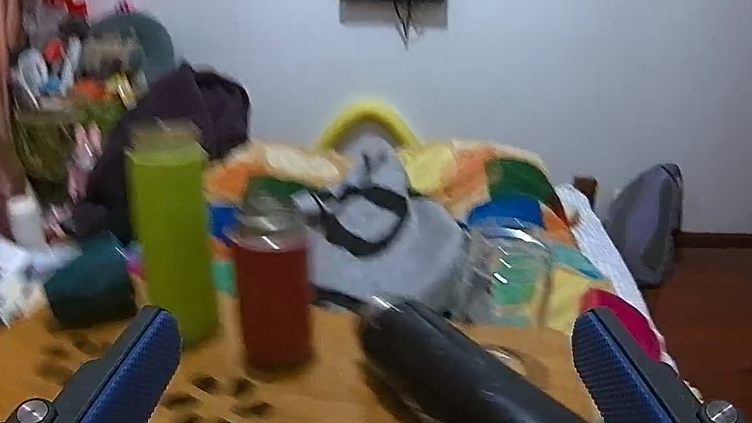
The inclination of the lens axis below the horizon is 18 deg.
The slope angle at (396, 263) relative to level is 19 deg.
